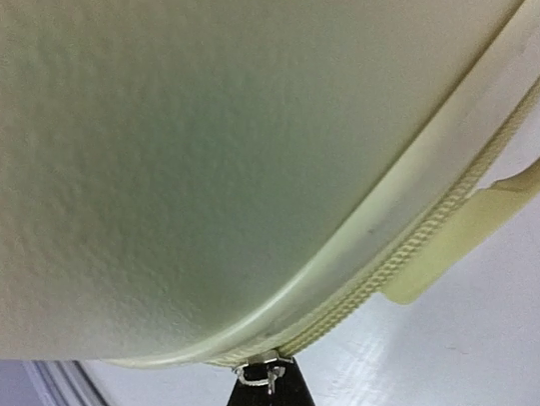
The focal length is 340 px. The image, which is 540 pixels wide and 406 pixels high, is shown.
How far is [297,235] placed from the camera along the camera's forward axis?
0.082m

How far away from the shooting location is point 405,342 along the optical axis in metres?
0.163

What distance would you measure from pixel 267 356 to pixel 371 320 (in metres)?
0.102

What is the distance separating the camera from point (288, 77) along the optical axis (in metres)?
0.062

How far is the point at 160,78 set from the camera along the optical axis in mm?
52

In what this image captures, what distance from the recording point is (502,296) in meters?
0.143

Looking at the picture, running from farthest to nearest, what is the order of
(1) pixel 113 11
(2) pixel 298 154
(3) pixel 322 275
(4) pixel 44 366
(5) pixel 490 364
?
(4) pixel 44 366 > (5) pixel 490 364 > (3) pixel 322 275 > (2) pixel 298 154 > (1) pixel 113 11

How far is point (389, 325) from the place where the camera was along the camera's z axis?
16.9cm

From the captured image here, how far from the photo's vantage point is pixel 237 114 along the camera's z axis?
0.199 ft

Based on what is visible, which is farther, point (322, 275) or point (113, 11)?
point (322, 275)

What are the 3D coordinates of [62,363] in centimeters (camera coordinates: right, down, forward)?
(-22.0, 17.1, 29.3)

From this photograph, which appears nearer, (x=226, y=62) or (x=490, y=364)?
(x=226, y=62)

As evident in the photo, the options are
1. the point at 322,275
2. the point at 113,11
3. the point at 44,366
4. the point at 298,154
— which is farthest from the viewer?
the point at 44,366

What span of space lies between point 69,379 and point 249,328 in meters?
0.317

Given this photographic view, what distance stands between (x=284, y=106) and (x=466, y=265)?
0.145 metres

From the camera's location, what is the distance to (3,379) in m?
0.381

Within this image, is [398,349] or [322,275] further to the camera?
[398,349]

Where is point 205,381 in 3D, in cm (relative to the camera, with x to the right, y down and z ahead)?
(-4.5, 12.4, 21.6)

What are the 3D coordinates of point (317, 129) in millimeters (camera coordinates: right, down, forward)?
(10, -15, 70)

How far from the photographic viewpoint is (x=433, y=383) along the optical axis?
15.0 centimetres

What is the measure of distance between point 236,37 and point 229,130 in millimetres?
17

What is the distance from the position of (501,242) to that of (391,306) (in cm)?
6.8

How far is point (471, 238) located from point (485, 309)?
0.038m
